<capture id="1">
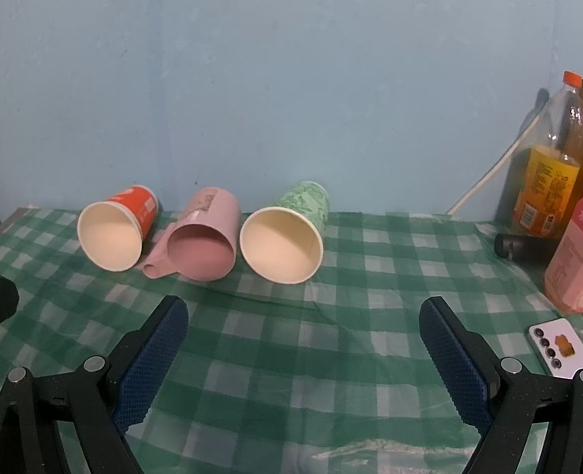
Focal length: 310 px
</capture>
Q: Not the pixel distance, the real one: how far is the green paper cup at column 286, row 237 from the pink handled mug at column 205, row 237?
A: approximately 0.096 m
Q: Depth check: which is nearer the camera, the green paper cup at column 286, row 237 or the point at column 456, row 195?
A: the green paper cup at column 286, row 237
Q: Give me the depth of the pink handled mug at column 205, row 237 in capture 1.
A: approximately 0.358 m
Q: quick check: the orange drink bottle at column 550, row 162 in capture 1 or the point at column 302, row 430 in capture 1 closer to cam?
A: the point at column 302, row 430 in capture 1
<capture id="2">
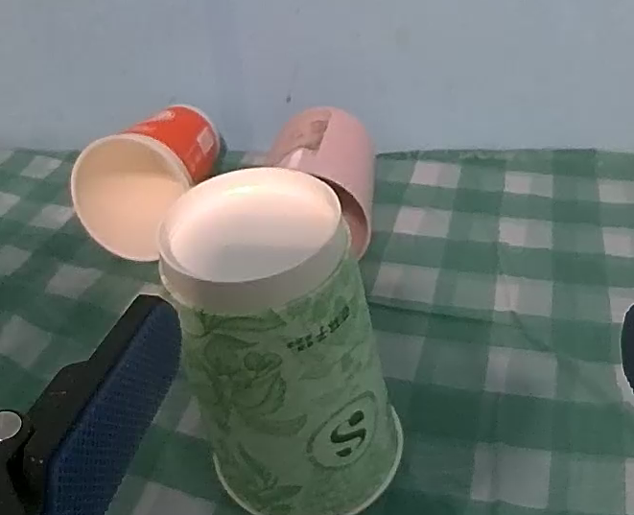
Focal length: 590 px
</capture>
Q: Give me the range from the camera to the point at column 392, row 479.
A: approximately 0.251 m
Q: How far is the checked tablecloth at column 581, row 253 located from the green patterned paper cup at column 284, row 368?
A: approximately 0.240 m
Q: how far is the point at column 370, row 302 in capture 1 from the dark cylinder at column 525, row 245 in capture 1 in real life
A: approximately 0.248 m
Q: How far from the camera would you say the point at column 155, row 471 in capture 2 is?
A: approximately 0.266 m
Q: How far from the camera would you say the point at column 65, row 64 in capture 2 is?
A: approximately 0.480 m
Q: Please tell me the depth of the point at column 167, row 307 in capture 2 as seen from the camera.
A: approximately 0.117 m
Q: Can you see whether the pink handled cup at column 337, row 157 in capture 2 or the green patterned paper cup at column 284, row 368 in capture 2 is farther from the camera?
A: the pink handled cup
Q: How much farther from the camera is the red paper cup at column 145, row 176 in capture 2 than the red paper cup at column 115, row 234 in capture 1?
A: 0.062 m
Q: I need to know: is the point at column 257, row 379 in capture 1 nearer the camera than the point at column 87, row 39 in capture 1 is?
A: yep
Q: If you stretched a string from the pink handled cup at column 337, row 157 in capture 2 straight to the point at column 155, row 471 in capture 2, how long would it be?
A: approximately 0.198 m
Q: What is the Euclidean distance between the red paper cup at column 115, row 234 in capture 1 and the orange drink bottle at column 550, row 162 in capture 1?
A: approximately 0.599 m
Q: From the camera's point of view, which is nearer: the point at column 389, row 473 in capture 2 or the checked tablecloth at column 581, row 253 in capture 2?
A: the point at column 389, row 473 in capture 2
